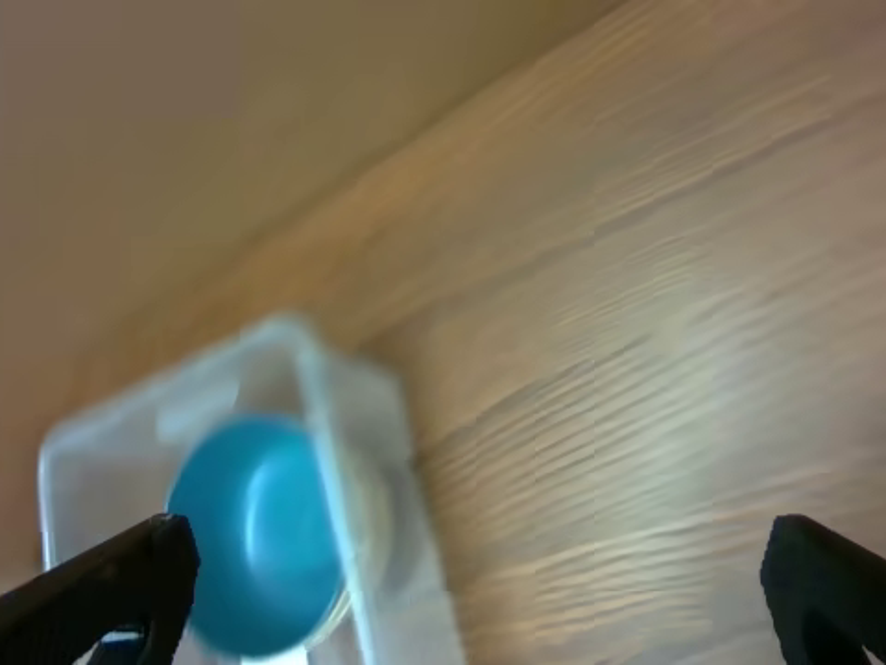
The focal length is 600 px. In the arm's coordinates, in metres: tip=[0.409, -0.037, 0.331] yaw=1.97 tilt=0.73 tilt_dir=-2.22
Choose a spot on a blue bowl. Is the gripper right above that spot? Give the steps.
Blue bowl: at (248, 492)
Where the gripper would land: (680, 471)
Gap right in the image ≈ -0.335 m
Gap up in the image ≈ -0.023 m
Image right, in the arm's axes = (cos(yaw), sin(yaw)) = (cos(1.97), sin(1.97)) = (-0.389, 0.921)
Image up, in the arm's axes = (-sin(yaw), cos(yaw)) = (-0.921, -0.389)
Move = gap right × image right + gap up × image up = -0.335 × (-0.389, 0.921) + (-0.023) × (-0.921, -0.389) = (0.151, -0.300) m
Goal = tip + move = (0.409, -0.037) + (0.151, -0.300) = (0.560, -0.337) m
Length of the move = √(0.151² + (-0.300)²) = 0.336 m
Lined up (within 0.02 m)? 0.336 ≥ 0.02, so no
